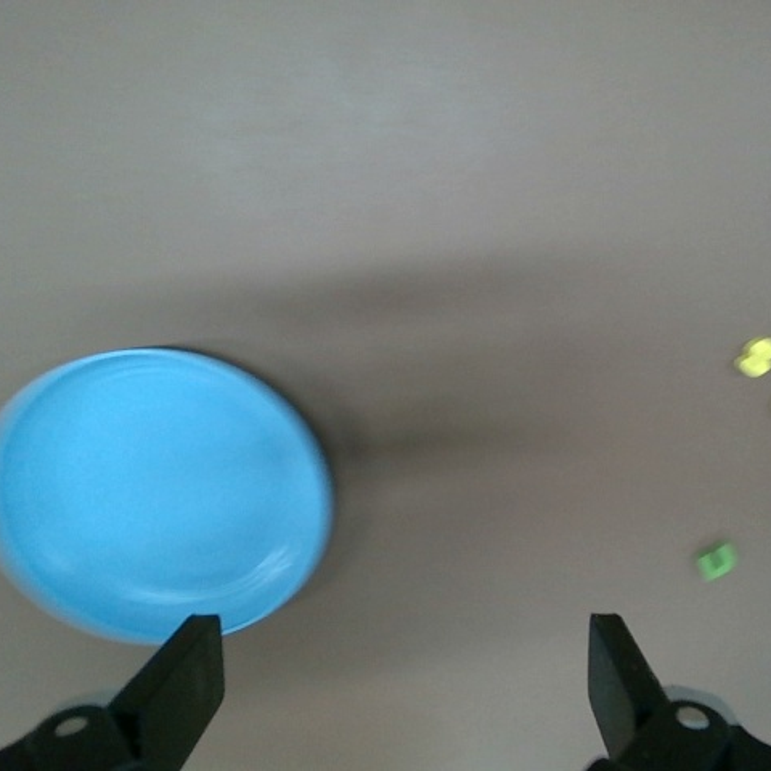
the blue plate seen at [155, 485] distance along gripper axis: 234 millimetres
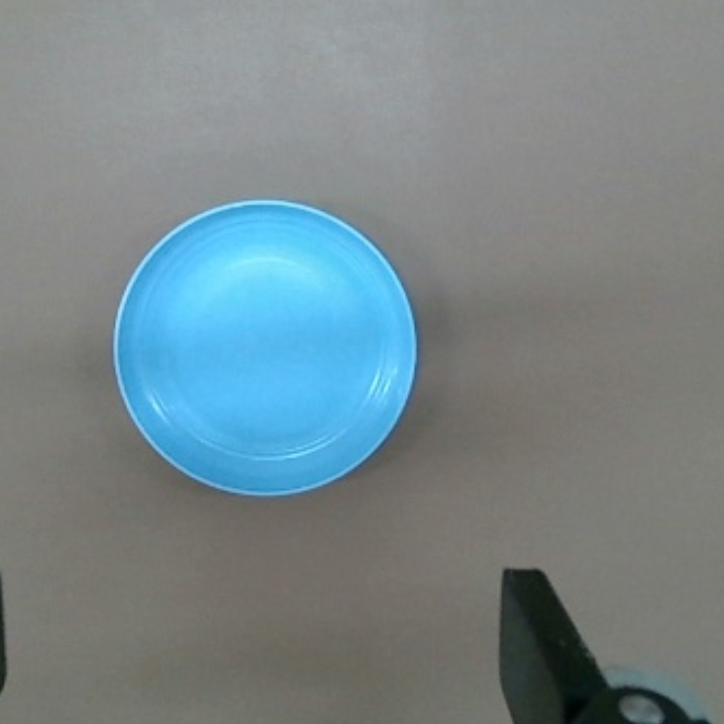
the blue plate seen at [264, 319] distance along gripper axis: 409 millimetres
